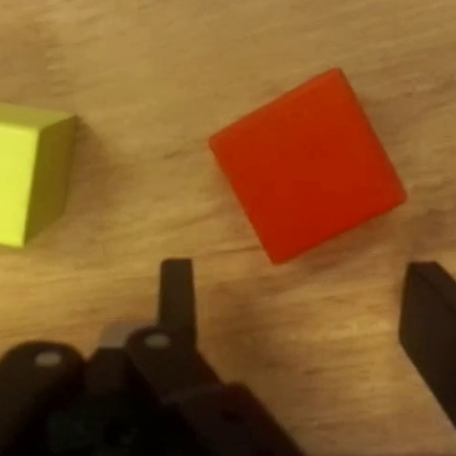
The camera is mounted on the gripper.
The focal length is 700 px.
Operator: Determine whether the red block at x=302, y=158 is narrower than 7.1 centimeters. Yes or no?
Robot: yes
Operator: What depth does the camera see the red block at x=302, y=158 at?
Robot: Estimated at 15.0 centimeters.
